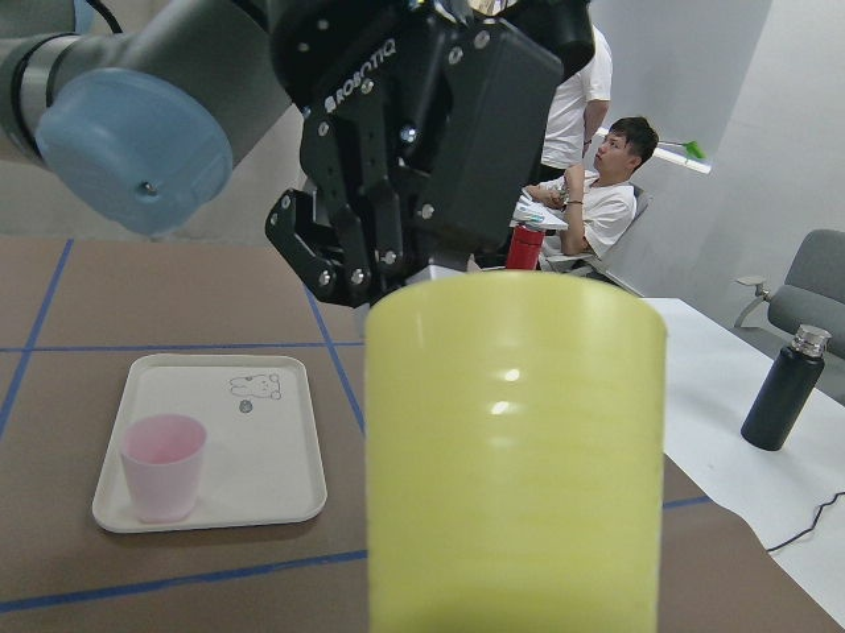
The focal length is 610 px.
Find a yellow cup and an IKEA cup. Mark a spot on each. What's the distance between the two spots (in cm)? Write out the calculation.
Yellow cup: pixel (515, 383), depth ≈ 13.4 cm
IKEA cup: pixel (163, 445), depth ≈ 59.9 cm
Offset in the image plane ≈ 29.9 cm
Depth offset = 59.9 - 13.4 = 46.5 cm
Total distance = √(offset in the image plane² + depth offset²) = √(29.9² + 46.5²) = 55.3 cm
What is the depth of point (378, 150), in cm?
20.0
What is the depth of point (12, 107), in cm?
28.6
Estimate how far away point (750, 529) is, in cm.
72.1
